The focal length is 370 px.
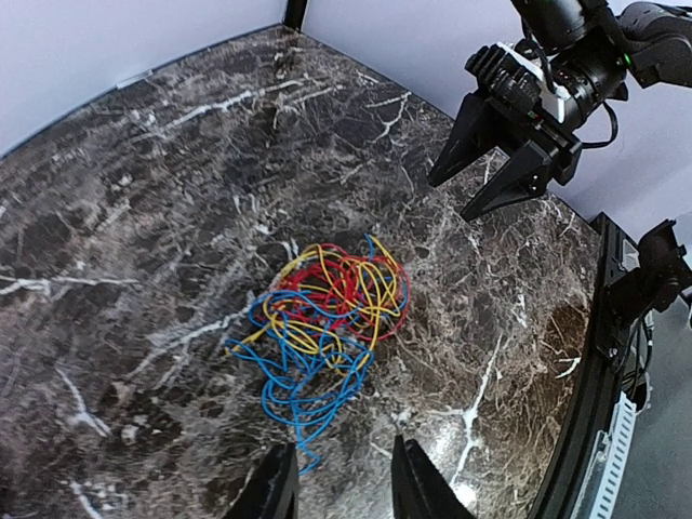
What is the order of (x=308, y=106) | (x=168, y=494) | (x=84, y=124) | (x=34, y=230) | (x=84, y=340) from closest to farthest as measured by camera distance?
(x=168, y=494)
(x=84, y=340)
(x=34, y=230)
(x=84, y=124)
(x=308, y=106)

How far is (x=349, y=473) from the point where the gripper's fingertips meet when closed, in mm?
201

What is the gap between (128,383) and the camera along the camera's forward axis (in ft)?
0.825

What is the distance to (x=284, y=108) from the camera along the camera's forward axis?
46.8cm

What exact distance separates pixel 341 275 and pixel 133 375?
0.206 metres

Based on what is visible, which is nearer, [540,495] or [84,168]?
[540,495]

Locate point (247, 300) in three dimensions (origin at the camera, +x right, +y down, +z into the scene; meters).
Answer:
(-0.078, 0.034, 0.316)

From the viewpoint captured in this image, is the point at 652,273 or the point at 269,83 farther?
the point at 269,83

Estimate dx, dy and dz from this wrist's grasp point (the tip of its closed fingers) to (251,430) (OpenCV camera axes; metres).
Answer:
(-0.068, 0.076, 0.167)

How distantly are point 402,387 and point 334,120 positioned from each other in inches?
13.83

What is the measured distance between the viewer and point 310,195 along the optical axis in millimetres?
397

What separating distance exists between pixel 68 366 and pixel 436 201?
42.7 cm

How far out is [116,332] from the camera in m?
0.269

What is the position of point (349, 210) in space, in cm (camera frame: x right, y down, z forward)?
(1.4, -5.5, 39.9)

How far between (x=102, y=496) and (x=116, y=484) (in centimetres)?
1.6

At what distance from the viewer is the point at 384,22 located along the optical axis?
0.582 m

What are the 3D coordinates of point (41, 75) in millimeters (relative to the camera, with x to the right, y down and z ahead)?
(-379, -239, 328)

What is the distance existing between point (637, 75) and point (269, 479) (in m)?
0.339

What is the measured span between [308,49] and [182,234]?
43.7cm

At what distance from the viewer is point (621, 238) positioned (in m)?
0.535

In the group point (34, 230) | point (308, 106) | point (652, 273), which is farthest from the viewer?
point (308, 106)

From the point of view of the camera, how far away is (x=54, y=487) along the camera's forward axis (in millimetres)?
189

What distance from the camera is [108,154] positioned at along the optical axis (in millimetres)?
360

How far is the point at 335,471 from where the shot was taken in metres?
0.258

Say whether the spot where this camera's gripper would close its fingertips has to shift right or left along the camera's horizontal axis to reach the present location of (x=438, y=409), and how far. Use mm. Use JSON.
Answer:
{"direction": "right", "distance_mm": 88}

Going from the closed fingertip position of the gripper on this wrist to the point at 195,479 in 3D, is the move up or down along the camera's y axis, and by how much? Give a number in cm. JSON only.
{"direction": "down", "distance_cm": 10.7}

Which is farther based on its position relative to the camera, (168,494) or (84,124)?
(84,124)
